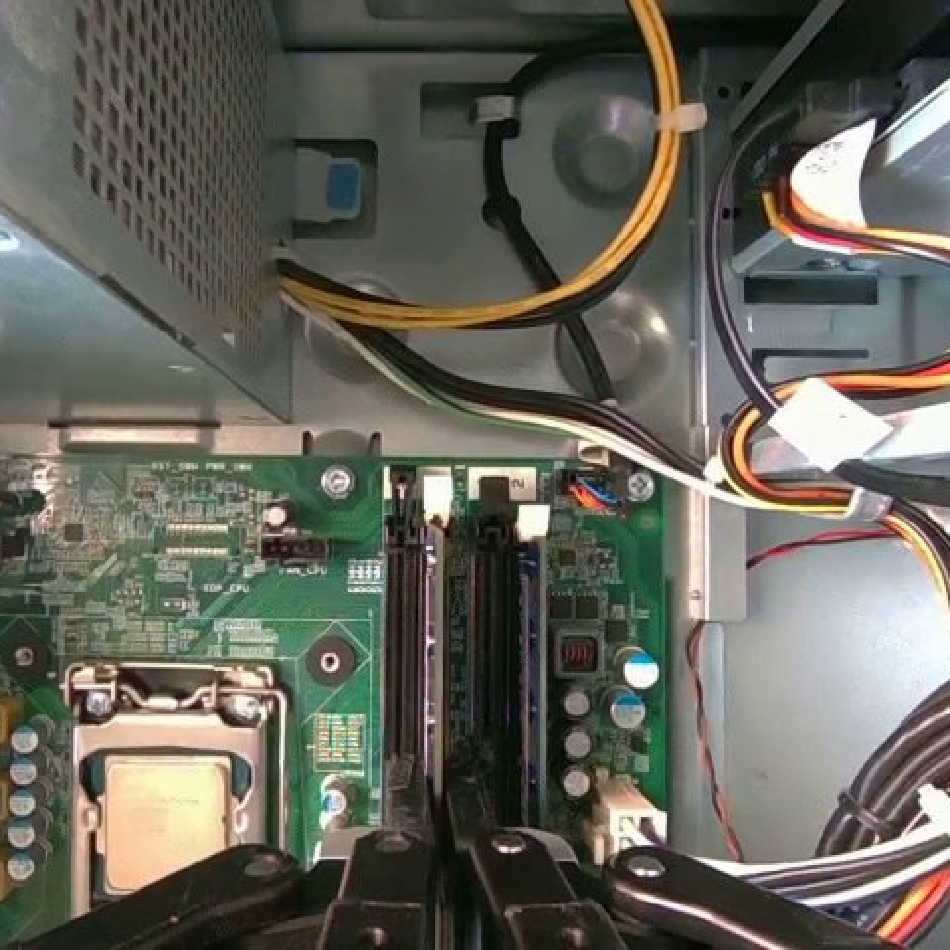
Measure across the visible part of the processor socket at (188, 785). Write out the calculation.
Real size ≈ 5.0 cm
Edge pixels: (71, 790), (285, 782)
Size in pixels = √((285 − 71)² + (790 − 782)²) = 214 px
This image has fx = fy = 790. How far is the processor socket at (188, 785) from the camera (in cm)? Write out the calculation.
Distance = focal length × real size ÷ size in pixels = 790 × 5.0 ÷ 214 = 18.5 cm
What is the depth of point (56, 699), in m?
0.189
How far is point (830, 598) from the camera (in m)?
0.200
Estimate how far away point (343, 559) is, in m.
0.190
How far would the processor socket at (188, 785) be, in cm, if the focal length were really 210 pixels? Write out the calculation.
Distance = focal length × real size ÷ size in pixels = 210 × 5.0 ÷ 214 = 4.9 cm
